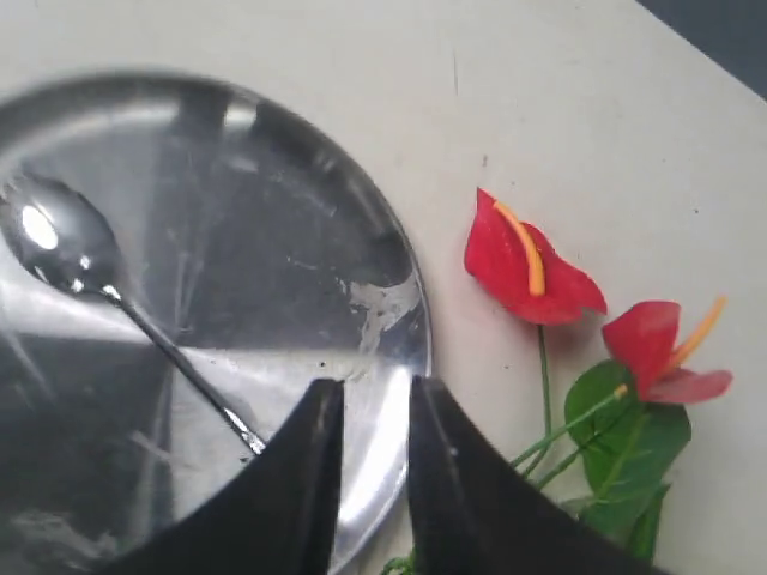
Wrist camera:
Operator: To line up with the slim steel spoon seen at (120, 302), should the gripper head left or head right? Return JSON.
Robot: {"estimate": "left"}
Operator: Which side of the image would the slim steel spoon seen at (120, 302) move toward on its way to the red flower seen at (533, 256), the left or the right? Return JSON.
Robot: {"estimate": "right"}
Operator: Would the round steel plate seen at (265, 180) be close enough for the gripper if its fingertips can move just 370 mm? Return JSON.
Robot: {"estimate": true}
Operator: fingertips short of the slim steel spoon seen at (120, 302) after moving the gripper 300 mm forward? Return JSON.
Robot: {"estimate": false}
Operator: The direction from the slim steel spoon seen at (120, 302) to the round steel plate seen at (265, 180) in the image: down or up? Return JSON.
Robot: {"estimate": "up"}
